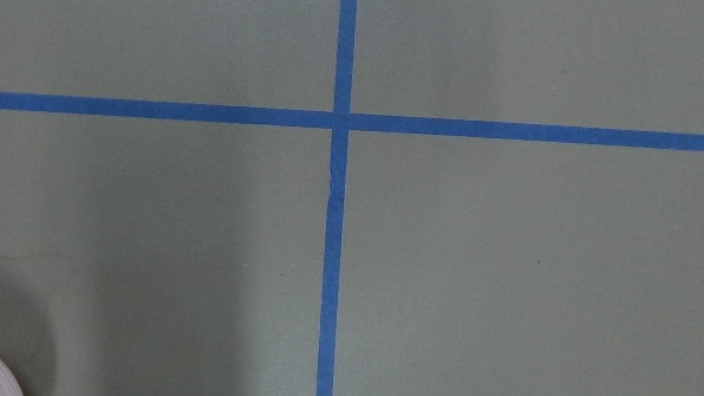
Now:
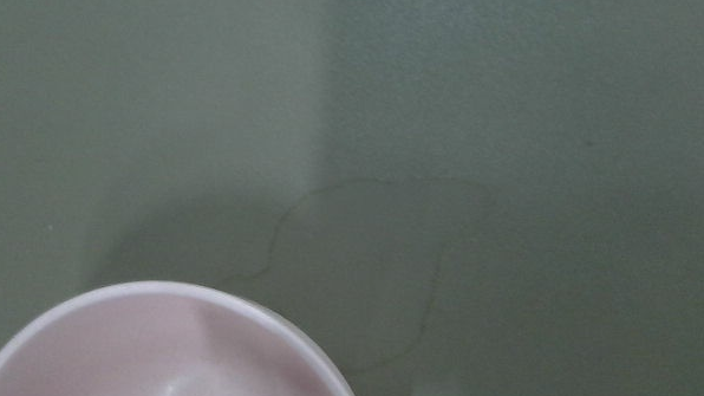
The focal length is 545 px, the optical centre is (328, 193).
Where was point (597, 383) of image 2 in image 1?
[139, 358]
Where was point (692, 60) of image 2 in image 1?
[180, 172]
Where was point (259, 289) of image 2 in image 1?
out of view
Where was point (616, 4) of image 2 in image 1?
[136, 139]
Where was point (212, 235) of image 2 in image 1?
out of view
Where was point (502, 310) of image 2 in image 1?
[84, 323]
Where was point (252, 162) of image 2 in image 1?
out of view
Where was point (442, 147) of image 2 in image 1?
[41, 230]
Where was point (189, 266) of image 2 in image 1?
out of view
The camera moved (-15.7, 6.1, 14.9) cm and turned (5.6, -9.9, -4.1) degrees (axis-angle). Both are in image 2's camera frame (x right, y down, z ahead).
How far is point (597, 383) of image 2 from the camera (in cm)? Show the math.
In image 1: (139, 358)
Lens distortion: small
Corrected for the turn = (139, 358) rotated by (-5.6, 9.9, 4.1) degrees = (222, 398)
Parallax in x = 222 − 597 = -375 px
Pixels from centre = 222 − 328 = -106 px
Depth = (focal length × move right − pixels from centre × move ahead) / parallax = (545 × (-15.7) − (-106) × 14.9) / (-375) = (-8556.5 − (-1579.4)) / (-375) = -6977.1 / (-375) = 18.6 cm
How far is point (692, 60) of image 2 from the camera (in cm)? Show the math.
In image 1: (180, 172)
Lens distortion: small
Corrected for the turn = (180, 172) rotated by (-5.6, 9.9, 4.1) degrees = (277, 218)
Parallax in x = 277 − 692 = -415 px
Pixels from centre = 277 − 328 = -51 px
Depth = (focal length × move right − pixels from centre × move ahead) / parallax = (545 × (-15.7) − (-51) × 14.9) / (-415) = (-8556.5 − (-759.9)) / (-415) = -7796.6 / (-415) = 18.8 cm
